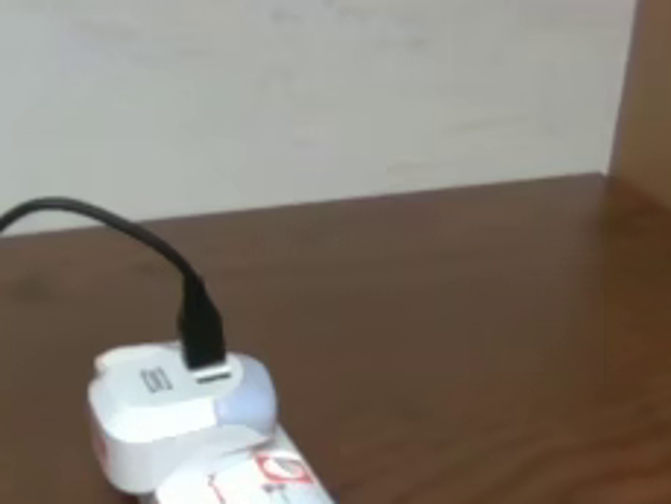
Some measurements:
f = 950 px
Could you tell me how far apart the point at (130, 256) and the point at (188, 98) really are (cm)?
11.0
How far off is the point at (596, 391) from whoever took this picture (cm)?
47.2
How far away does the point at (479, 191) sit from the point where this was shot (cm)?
72.4
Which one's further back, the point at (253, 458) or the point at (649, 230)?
point at (649, 230)
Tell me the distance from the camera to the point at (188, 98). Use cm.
61.6
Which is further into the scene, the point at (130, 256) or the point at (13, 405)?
point at (130, 256)
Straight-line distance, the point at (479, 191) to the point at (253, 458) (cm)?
41.5
